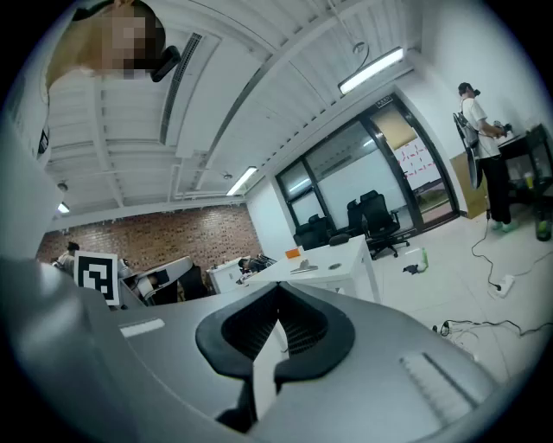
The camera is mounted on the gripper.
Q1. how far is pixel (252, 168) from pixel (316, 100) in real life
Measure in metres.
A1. 1.80 m

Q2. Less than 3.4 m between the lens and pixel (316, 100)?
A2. Yep

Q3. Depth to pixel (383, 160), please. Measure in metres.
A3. 2.02 m

